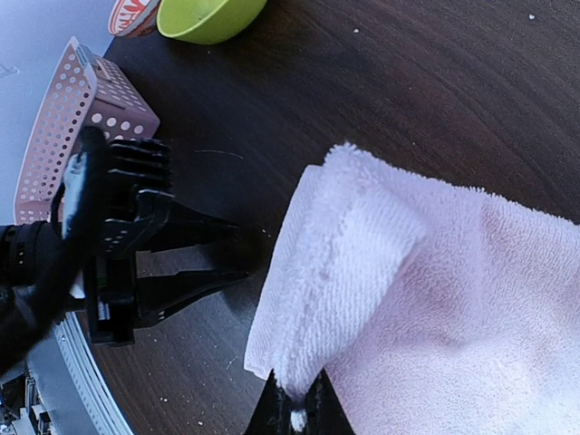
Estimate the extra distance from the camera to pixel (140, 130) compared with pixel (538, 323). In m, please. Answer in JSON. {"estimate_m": 0.149}
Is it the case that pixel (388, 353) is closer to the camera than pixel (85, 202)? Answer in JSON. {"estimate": false}
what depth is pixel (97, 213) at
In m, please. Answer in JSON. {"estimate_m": 0.083}
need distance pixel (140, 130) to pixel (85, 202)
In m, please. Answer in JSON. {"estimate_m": 0.212}
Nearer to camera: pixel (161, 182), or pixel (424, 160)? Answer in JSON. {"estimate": "pixel (161, 182)"}
